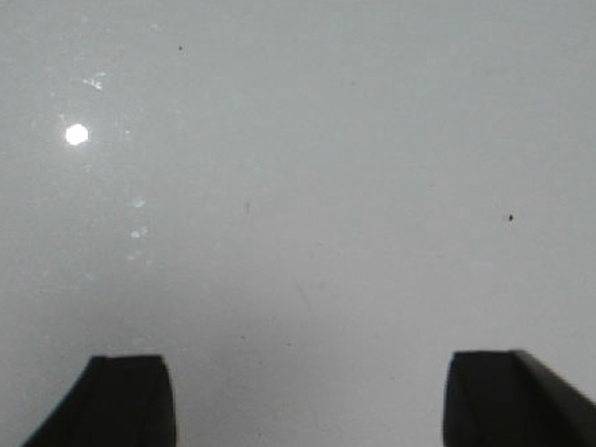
Measured from the camera, the spot at pixel (383, 361) is 13.6 in away.
Measured point to point, the spot at pixel (97, 114) and the spot at pixel (206, 91) are 2.6 in apart.
Checking the spot at pixel (206, 91) against the spot at pixel (346, 335), the farther from the camera turns out to be the spot at pixel (206, 91).
The distance between the camera and the spot at pixel (45, 284) comes out to 13.9 in.
The z-distance from the camera to the spot at pixel (181, 111) is 15.6 in.
The camera sees the spot at pixel (97, 114) at a depth of 15.5 in.
Looking through the camera, the spot at pixel (207, 291) is about 14.0 in away.
